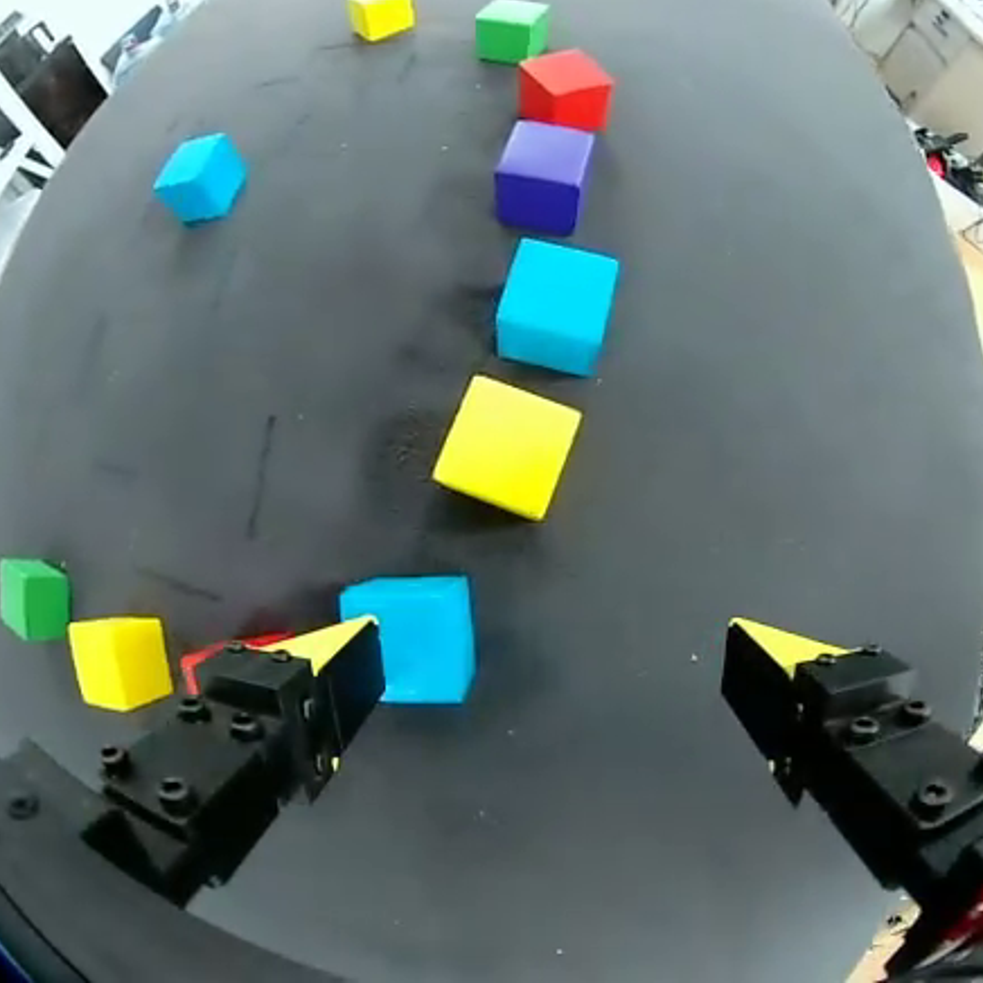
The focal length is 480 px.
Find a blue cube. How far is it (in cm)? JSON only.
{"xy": [201, 181], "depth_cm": 13.7}
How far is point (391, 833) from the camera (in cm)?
11.8
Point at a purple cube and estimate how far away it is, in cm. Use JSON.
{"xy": [542, 170], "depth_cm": 13.8}
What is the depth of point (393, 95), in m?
0.180
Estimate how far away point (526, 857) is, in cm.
12.0
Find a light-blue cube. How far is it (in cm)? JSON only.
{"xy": [553, 316], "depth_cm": 12.7}
